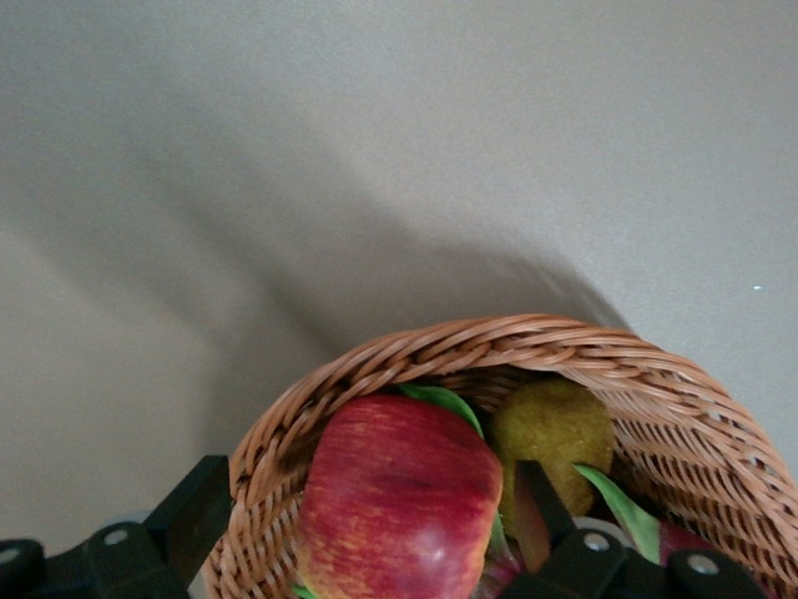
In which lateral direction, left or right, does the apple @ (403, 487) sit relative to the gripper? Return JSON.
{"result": "right"}
